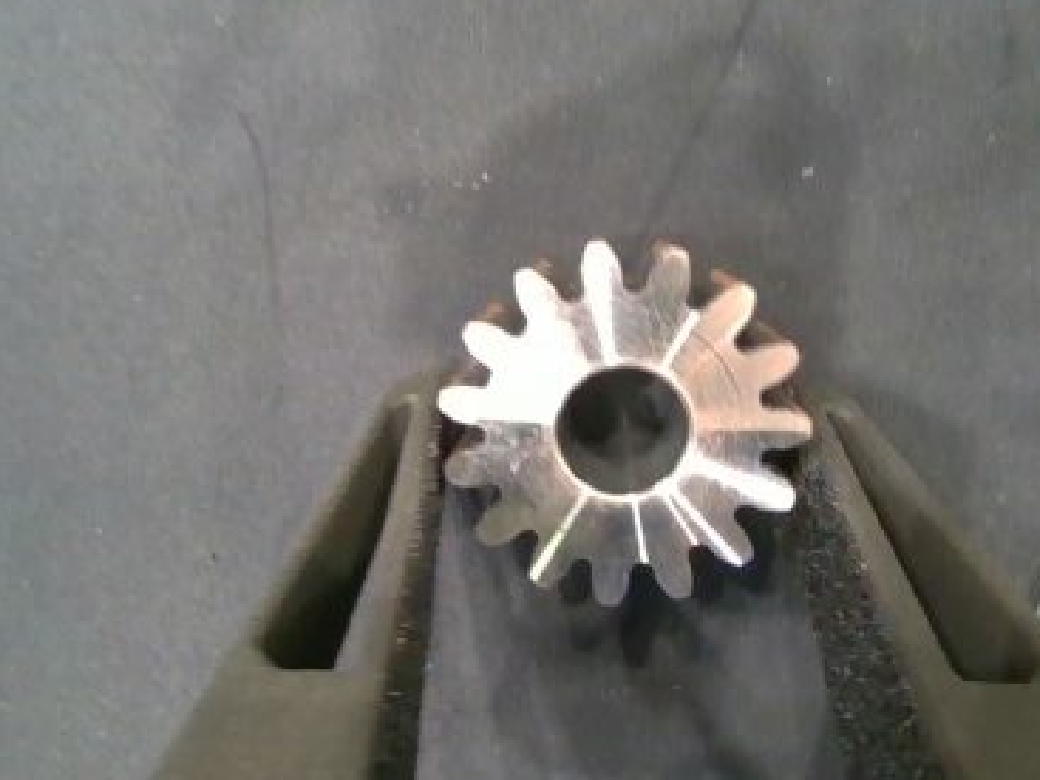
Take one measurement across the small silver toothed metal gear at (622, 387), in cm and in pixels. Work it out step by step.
Physical size ≈ 3.9 cm
Edge pixels: (611, 249), (637, 566)
Size in pixels = √((637 - 611)² + (566 - 249)²) = 318 px
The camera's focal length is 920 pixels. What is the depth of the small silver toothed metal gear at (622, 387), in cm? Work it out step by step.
Depth = focal length × physical size / size in pixels = 920 × 3.9 / 318 = 11.3 cm
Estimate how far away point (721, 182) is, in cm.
12.1
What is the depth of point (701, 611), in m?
0.134
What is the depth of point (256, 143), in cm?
12.5
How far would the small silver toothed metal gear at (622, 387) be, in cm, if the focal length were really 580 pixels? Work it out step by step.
Depth = focal length × physical size / size in pixels = 580 × 3.9 / 318 = 7.1 cm
